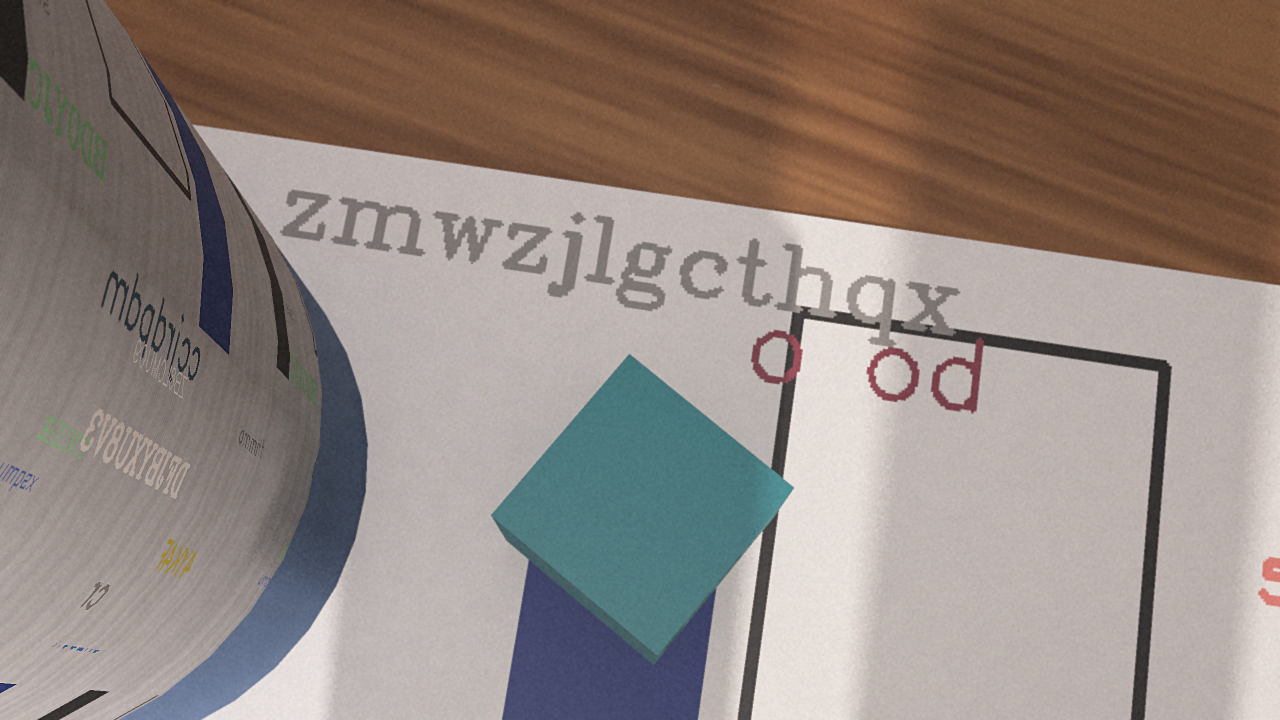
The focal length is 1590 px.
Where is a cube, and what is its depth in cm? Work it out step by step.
Pixel: (641, 508)
Opposite edges: (569, 593), (712, 421)
Size in the image = sqrt((712 - 569)**2 + (593 - 421)**2) = 224 px
True size ~ 3.1 cm
Distance = focal length * true size / size in the image = 1590 * 3.1 / 224 = 22.0 cm
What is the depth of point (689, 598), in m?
0.217
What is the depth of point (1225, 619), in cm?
24.7
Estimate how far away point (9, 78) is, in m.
0.105
